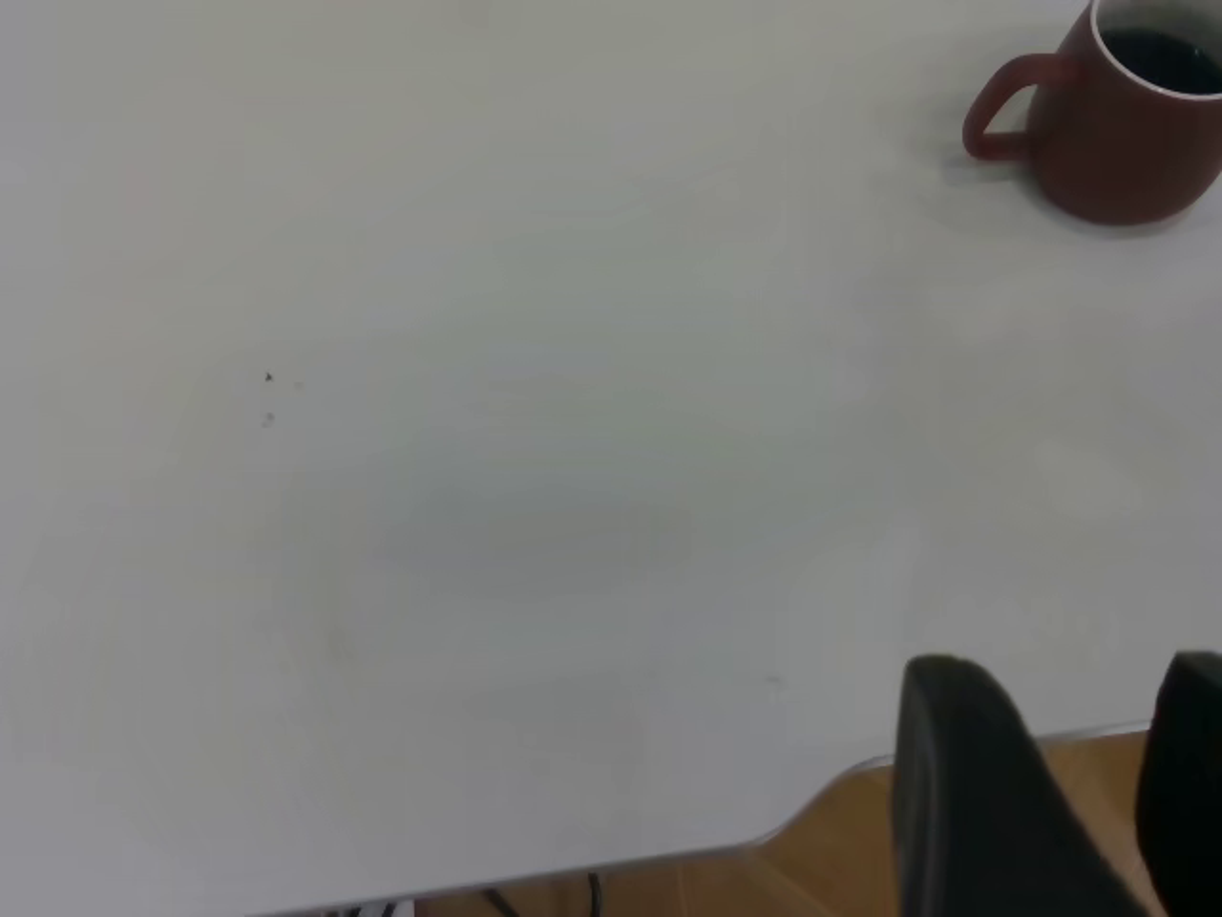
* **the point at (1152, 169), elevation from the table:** 0.045 m.
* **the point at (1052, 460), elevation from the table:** 0.000 m.
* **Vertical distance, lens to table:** 0.468 m.
